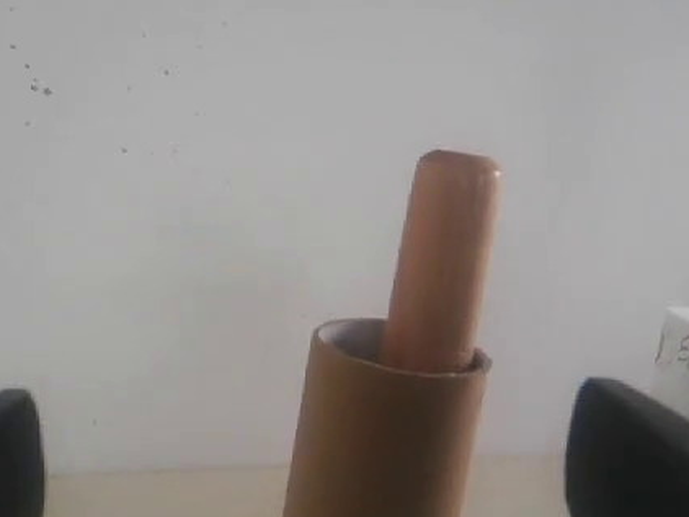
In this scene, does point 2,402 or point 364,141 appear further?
point 364,141

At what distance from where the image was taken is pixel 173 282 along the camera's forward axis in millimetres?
685

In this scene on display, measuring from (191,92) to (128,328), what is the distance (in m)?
0.21

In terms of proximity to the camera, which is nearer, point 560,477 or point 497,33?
point 497,33

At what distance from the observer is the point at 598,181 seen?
0.84m

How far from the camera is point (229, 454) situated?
0.74 m

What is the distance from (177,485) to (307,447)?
1.706ft

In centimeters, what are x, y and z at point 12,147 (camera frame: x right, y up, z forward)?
(-25.6, 8.6, 61.2)

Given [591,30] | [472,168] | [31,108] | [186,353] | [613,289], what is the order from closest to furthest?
1. [472,168]
2. [31,108]
3. [186,353]
4. [591,30]
5. [613,289]

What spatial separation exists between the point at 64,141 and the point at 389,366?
47.9 cm

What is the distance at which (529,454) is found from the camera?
88.9 cm

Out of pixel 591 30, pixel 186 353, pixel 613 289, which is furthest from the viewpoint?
pixel 613 289

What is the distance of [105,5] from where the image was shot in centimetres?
61.7

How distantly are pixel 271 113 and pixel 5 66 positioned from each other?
0.21 m

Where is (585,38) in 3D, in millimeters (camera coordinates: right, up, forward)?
(232, 213, 793)

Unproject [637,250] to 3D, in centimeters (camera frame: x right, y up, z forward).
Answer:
(31.3, 0.9, 88.1)

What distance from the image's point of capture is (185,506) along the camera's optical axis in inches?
26.30

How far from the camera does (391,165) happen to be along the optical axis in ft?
2.44

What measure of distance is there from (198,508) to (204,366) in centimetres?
12.1

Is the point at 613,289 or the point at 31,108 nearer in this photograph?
the point at 31,108

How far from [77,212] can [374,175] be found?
10.42 inches

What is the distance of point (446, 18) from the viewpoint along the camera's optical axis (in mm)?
731

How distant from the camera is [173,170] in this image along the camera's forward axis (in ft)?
2.18
